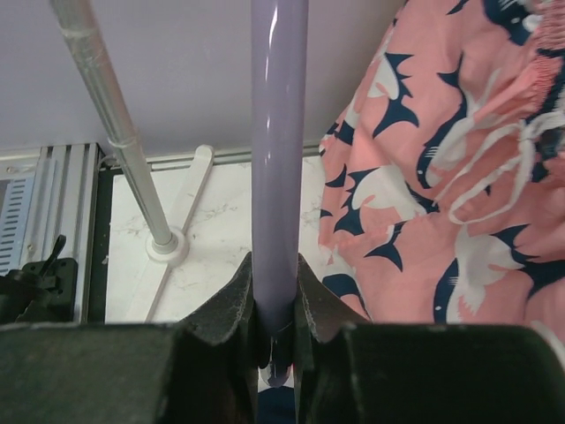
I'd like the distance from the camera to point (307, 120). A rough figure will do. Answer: about 64 cm
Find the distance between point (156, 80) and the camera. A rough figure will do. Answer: about 51 cm
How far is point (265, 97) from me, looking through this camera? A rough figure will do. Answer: about 8 cm
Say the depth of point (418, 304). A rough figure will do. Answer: about 32 cm
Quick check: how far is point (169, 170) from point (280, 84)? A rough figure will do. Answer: about 55 cm
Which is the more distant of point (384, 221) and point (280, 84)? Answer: point (384, 221)
